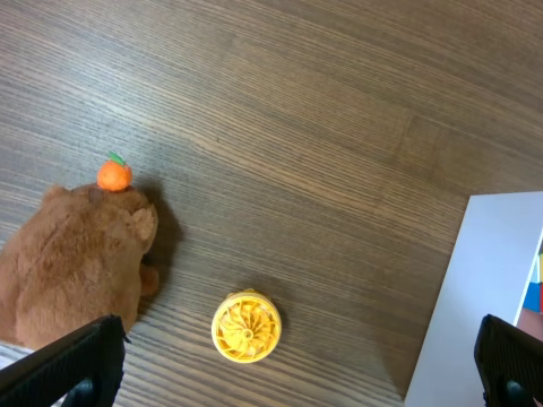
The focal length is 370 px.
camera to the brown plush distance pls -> About 19.9 centimeters.
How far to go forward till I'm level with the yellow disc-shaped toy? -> About 13.3 centimeters.
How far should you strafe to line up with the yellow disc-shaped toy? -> Left by 3.9 centimeters.
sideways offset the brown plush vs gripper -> Left by 12.7 centimeters.
